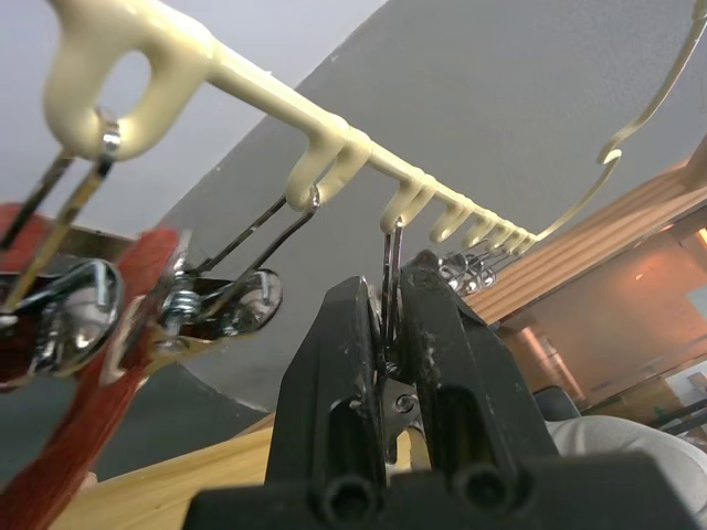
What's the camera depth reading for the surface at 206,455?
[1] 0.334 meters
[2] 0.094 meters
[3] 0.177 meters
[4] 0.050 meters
[1]
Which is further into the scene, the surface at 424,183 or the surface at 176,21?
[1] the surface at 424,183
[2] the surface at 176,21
[1]
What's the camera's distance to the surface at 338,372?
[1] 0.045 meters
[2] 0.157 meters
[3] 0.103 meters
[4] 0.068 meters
[4]
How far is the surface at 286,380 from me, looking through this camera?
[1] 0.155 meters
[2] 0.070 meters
[2]
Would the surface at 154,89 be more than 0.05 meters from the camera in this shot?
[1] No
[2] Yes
[2]
